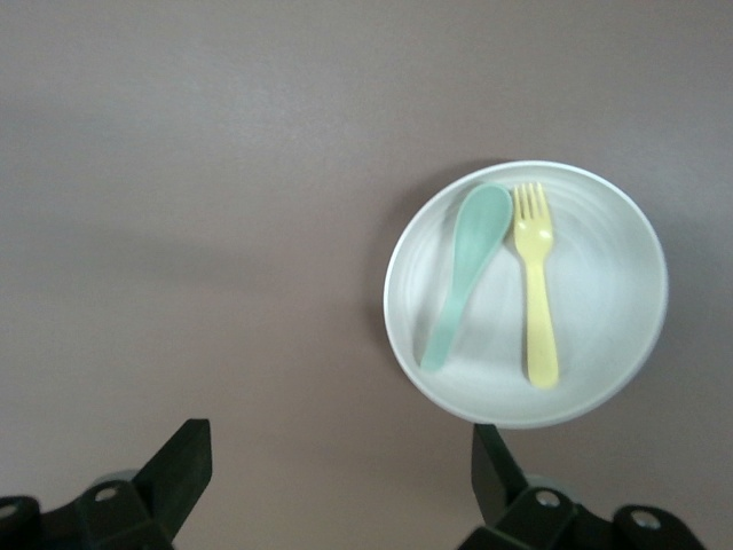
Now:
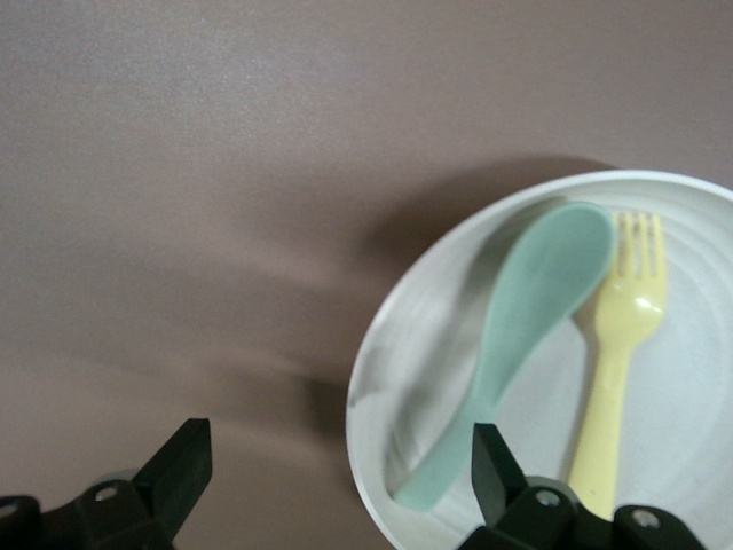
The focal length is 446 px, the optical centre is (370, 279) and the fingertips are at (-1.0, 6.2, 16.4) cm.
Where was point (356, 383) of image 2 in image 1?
[387, 302]
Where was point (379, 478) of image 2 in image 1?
[410, 354]
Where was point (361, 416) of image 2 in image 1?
[394, 320]
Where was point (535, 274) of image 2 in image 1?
[473, 226]
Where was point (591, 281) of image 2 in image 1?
[504, 226]
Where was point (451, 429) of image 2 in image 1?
[442, 315]
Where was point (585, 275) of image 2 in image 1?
[500, 223]
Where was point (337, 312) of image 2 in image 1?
[373, 264]
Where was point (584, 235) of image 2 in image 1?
[494, 200]
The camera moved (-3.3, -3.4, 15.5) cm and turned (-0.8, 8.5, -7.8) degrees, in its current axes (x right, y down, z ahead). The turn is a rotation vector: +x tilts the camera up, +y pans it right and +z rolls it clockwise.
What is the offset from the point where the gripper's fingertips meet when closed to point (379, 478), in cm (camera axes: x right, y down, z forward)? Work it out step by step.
In image 1: (410, 354)
Lens distortion: small
With the camera's turn undone = (410, 354) rotated by (0.8, -8.5, 7.8) degrees = (334, 348)
Parallax in y = 348 - 478 = -130 px
Pixels from centre = 348 - 279 = 69 px
Depth = (focal length × move down - pixels from centre × move ahead) / parallax = (446 × (-3.4) - 69 × 15.5) / (-130) = (-1516.4 - 1069.5) / (-130) = -2585.9 / (-130) = 19.9 cm
Right of the camera = (x - centre x) × depth / focal length = (379 - 370) × 19.9 / 446 = 0.4 cm
Down from the camera = (y - centre y) × depth / focal length = (478 - 279) × 19.9 / 446 = 8.9 cm
Offset = (right, down, depth) - fingertips = (0.4, 8.9, 19.9) - (-1.0, 6.2, 16.4) = (1.4, 2.7, 3.5) cm
If I closed now, would that point be between the fingertips? no
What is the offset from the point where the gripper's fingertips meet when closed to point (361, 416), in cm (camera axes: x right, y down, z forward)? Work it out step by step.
In image 1: (394, 320)
Lens distortion: small
With the camera's turn undone = (394, 320) rotated by (0.8, -8.5, 7.8) degrees = (323, 312)
Parallax in y = 312 - 416 = -104 px
Pixels from centre = 312 - 279 = 33 px
Depth = (focal length × move down - pixels from centre × move ahead) / parallax = (446 × (-3.4) - 33 × 15.5) / (-104) = (-1516.4 - 511.5) / (-104) = -2027.9 / (-104) = 19.5 cm
Right of the camera = (x - centre x) × depth / focal length = (361 - 370) × 19.5 / 446 = -0.4 cm
Down from the camera = (y - centre y) × depth / focal length = (416 - 279) × 19.5 / 446 = 6.0 cm
Offset = (right, down, depth) - fingertips = (-0.4, 6.0, 19.5) - (-1.0, 6.2, 16.4) = (0.6, -0.2, 3.1) cm
If I closed now, would that point be between the fingertips? no
